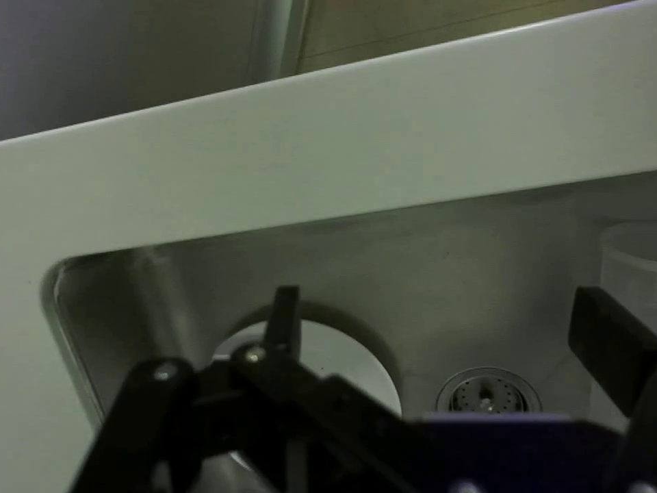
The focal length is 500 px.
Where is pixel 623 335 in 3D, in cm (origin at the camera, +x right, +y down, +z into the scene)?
(7.6, 2.3, 12.8)

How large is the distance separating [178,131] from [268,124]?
0.220ft

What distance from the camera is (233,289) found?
56.9 cm

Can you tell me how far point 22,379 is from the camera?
18.62 inches

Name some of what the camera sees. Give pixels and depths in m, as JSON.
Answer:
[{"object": "plug", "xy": [488, 397], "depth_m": 0.560}]

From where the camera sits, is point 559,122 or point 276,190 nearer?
point 559,122

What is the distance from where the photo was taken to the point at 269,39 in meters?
1.22

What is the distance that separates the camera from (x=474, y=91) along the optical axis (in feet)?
1.03

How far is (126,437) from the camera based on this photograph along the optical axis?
0.293 feet

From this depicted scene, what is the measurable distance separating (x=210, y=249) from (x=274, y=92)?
26.1cm

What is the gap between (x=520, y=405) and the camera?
55.3 cm

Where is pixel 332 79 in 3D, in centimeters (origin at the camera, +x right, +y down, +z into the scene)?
(0.3, -10.9, 32.9)

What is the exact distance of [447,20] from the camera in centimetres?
111.4

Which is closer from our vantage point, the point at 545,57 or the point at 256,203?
the point at 545,57

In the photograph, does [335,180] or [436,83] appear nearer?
[436,83]

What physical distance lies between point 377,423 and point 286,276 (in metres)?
0.47

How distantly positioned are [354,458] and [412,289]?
454 mm

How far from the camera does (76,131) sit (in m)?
0.38
